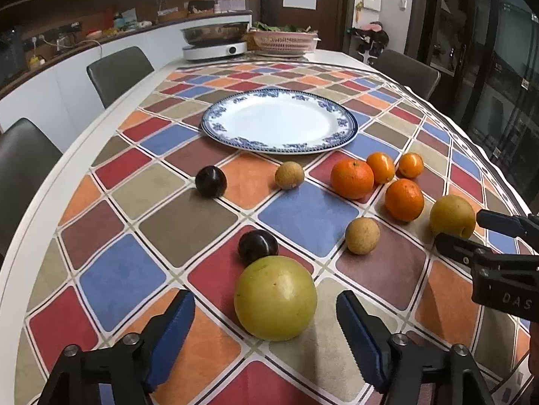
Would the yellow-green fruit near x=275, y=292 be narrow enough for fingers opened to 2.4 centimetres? No
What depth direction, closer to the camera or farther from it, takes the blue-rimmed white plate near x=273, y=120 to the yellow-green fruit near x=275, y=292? Closer
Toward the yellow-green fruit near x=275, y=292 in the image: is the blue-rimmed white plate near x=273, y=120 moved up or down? Down
